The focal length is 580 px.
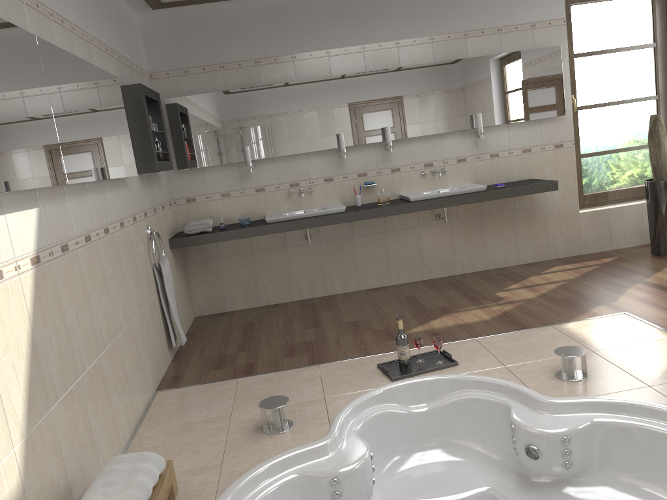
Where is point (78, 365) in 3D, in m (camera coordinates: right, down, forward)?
(-1.07, 0.49, 2.43)

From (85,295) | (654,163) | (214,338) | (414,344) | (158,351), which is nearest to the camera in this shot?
(85,295)

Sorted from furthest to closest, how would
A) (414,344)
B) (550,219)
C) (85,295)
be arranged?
(550,219), (414,344), (85,295)

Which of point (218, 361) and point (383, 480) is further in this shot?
point (218, 361)

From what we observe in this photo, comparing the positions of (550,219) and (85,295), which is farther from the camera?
(550,219)

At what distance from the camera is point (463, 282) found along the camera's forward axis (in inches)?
198

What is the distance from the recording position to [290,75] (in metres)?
4.94

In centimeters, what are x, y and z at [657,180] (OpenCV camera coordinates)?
(277, -59, 493)

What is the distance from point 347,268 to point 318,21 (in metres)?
2.14

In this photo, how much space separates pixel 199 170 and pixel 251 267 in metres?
0.96

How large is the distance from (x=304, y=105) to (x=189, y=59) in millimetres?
1034

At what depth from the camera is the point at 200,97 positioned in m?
4.82

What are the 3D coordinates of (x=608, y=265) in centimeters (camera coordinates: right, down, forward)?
(234, 13, 492)

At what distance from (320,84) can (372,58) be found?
1.70 ft

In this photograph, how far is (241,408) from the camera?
310 centimetres

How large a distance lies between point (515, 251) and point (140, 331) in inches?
137

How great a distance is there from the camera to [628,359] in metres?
3.02

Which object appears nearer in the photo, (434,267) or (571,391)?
(571,391)

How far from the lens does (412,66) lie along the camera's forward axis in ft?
16.2

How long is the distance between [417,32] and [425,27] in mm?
76

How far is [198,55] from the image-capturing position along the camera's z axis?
4.84 m

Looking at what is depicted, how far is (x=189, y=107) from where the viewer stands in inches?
190

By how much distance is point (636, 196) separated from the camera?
556cm
